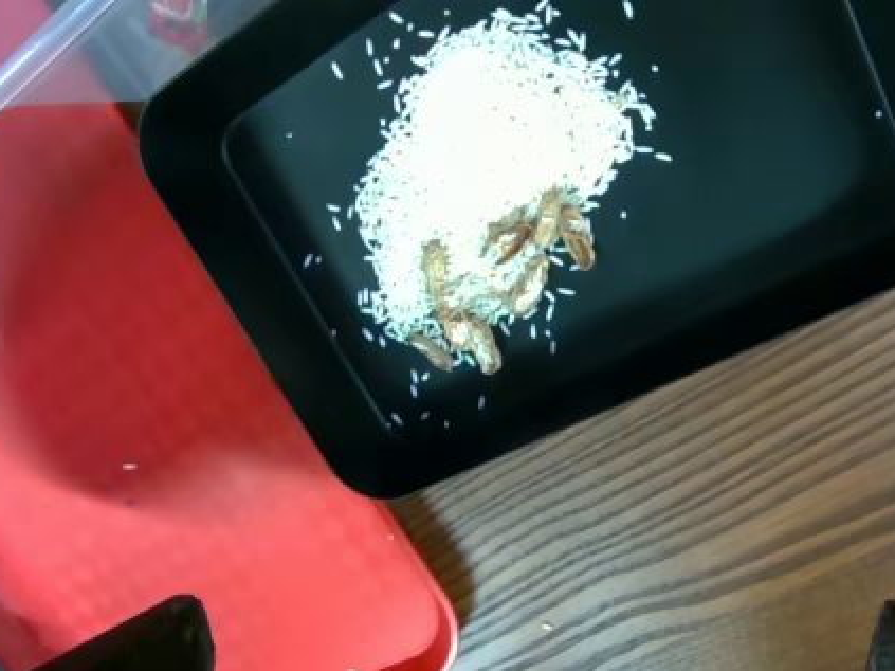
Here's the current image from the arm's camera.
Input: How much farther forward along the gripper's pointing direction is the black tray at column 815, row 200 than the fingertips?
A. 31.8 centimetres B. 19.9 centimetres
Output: B
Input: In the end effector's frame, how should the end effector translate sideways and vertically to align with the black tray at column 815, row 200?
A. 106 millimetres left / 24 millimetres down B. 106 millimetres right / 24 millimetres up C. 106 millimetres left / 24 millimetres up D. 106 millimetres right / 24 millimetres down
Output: B
